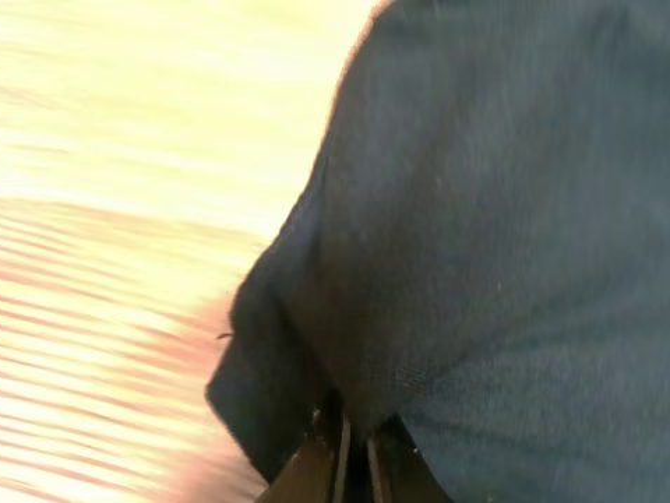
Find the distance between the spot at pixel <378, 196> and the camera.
about 5.9 in

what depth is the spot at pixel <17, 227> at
about 6.3 in

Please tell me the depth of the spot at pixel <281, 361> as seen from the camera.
about 5.5 in

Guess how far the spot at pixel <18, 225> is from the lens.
about 6.3 in

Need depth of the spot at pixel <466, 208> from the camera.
about 5.8 in

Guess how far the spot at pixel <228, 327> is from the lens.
about 5.7 in

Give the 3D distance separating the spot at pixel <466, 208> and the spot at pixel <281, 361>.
about 3.0 in

